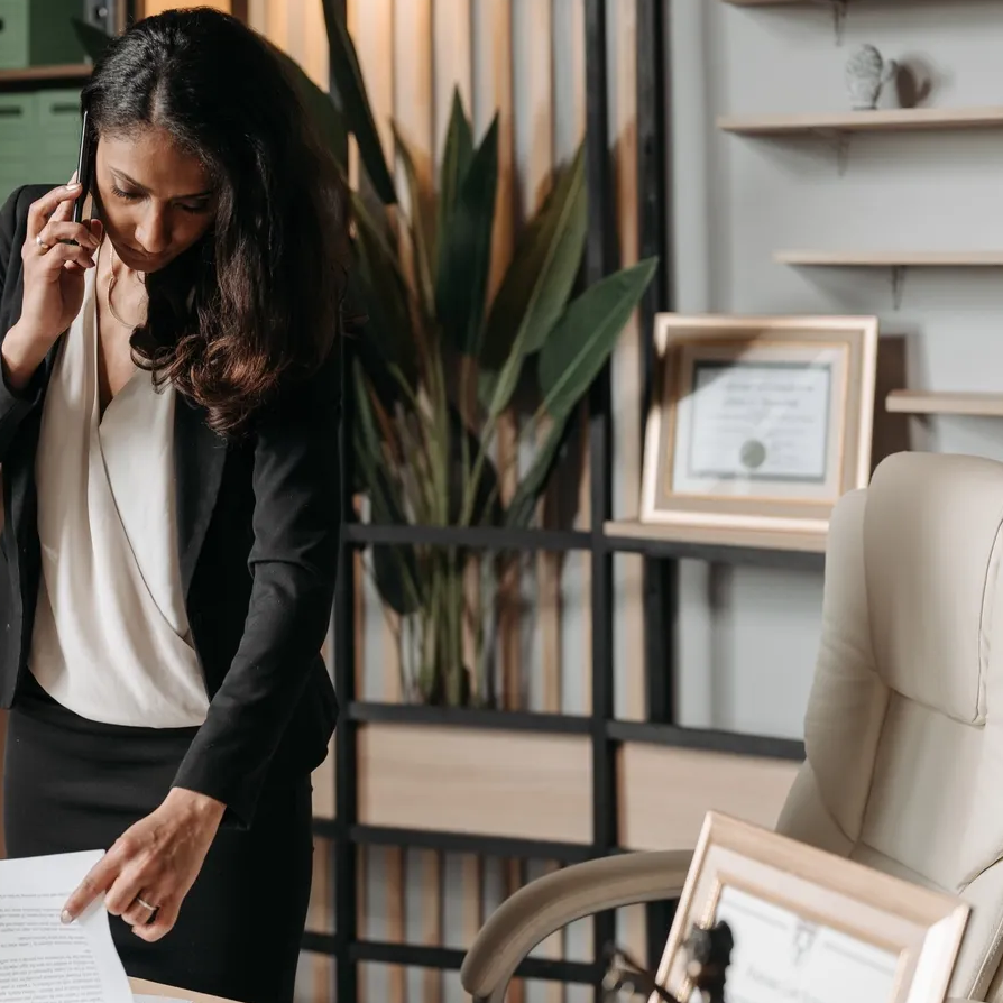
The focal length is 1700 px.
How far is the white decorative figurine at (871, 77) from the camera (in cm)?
282.0
